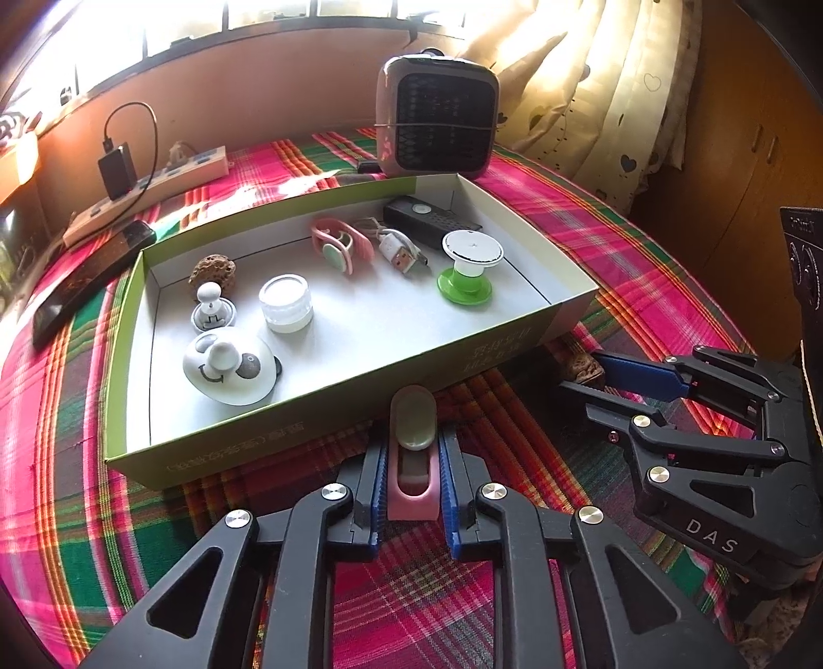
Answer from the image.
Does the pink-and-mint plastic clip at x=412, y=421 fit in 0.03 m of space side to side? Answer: Yes.
